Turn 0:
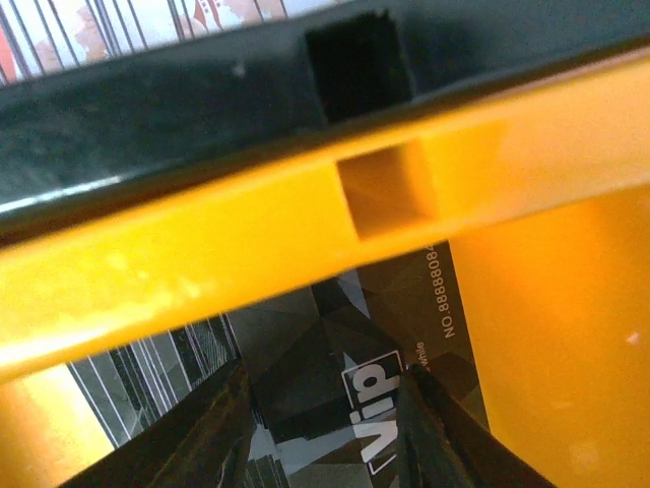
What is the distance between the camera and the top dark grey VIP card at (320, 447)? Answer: Looks like 3.8 inches.
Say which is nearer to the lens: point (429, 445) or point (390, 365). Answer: The closer one is point (429, 445).
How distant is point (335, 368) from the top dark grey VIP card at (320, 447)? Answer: Estimated: 0.8 inches.
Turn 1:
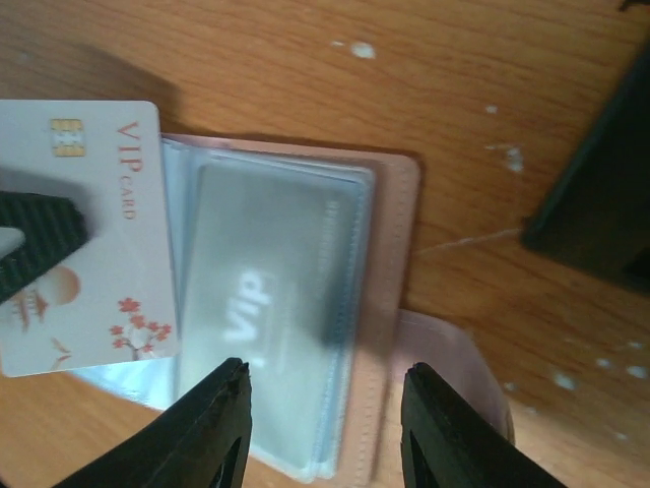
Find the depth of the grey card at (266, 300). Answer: It's 4.7 inches away.
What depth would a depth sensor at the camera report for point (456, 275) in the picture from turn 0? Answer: Somewhere near 3.7 inches.
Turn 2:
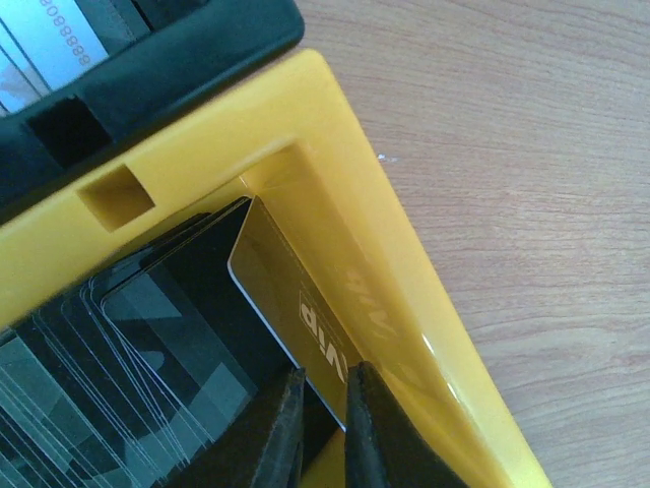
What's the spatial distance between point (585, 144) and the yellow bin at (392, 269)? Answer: approx 6.2 inches
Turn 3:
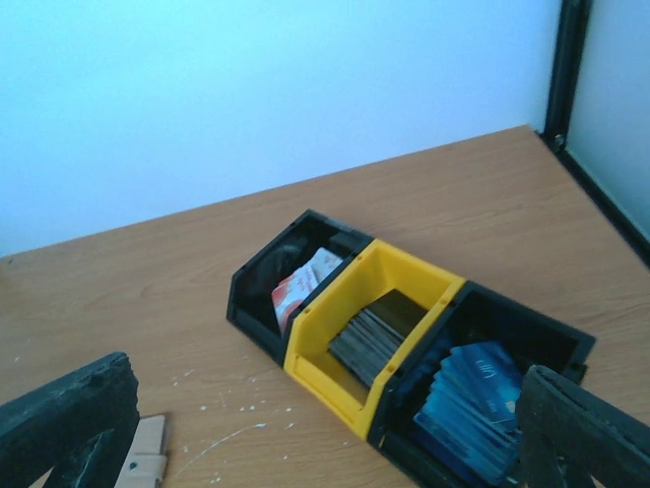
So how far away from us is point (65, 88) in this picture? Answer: 24.6 inches.
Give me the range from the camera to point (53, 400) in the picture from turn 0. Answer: I'd say 4.3 inches.
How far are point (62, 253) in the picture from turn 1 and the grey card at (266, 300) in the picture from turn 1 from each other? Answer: 2.5 inches or so.
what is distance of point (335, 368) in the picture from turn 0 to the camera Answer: Depth: 3.7 inches.
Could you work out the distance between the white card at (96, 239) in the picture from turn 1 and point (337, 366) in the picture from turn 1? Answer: I'd say 3.3 inches.
